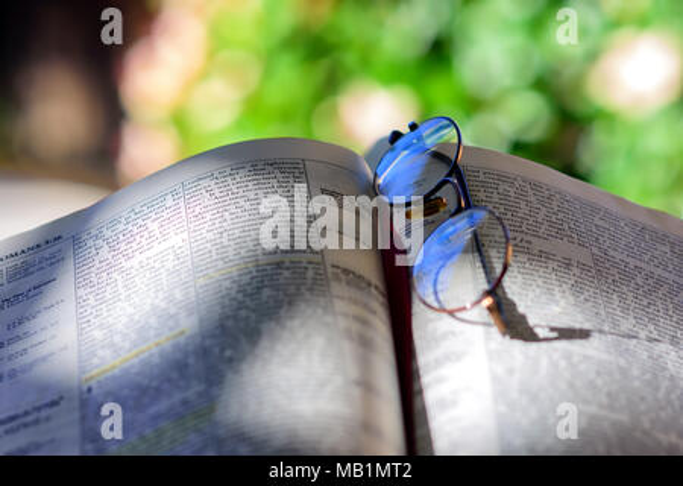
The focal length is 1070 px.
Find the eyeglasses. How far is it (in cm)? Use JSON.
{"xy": [456, 239], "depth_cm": 51.0}
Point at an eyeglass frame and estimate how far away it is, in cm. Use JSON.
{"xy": [460, 208], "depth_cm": 52.5}
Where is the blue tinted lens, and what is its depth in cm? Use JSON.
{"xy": [460, 260], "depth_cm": 50.7}
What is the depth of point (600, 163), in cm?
62.4
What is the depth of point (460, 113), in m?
0.639
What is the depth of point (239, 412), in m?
0.435
